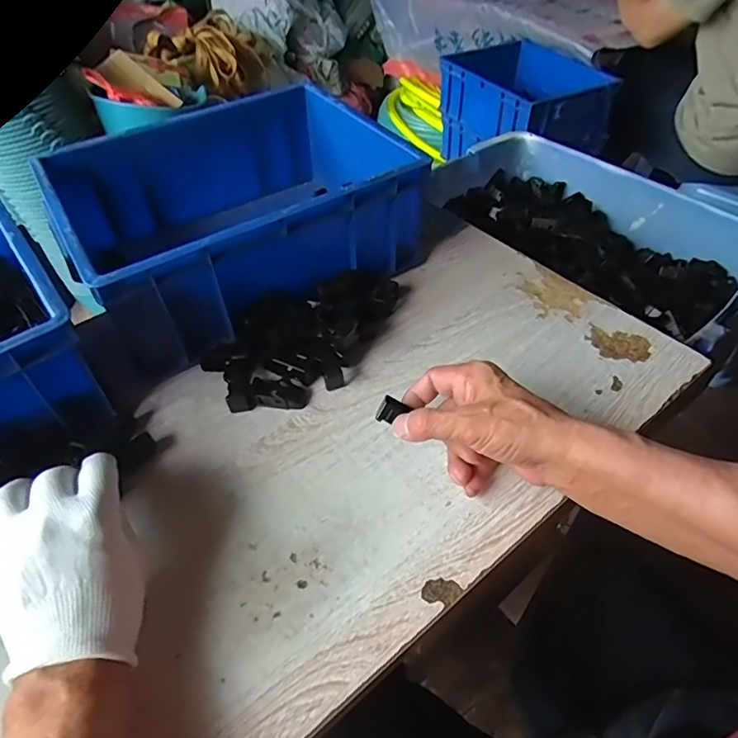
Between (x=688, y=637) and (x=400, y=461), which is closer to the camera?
(x=400, y=461)

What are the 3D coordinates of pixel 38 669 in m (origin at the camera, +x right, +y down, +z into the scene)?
(-0.185, 0.168, 0.293)

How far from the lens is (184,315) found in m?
0.474

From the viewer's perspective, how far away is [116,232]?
24.65 inches

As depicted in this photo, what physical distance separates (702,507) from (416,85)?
1.801m

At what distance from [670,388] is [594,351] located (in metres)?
0.073

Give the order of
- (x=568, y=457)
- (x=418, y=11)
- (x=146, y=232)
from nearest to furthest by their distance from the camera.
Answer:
(x=568, y=457), (x=146, y=232), (x=418, y=11)

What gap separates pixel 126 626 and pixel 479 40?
4.879ft

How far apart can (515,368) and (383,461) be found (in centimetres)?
16.5

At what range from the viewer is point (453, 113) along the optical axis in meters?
1.268

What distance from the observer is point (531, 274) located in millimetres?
589

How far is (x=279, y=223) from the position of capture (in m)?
0.464

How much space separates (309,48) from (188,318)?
82.57 inches

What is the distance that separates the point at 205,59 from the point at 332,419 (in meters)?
1.724

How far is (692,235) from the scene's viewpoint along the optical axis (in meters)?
0.797

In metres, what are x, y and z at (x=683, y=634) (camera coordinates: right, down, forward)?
(0.406, 0.342, 0.675)

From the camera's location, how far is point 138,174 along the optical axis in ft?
1.989

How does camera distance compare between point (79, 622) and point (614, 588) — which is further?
point (614, 588)

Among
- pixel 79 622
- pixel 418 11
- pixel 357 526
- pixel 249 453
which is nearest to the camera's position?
pixel 79 622

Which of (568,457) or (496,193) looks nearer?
(568,457)

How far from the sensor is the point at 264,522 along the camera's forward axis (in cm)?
40.5

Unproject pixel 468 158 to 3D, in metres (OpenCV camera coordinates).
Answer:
(0.174, -0.367, 0.916)

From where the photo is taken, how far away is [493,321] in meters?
0.548
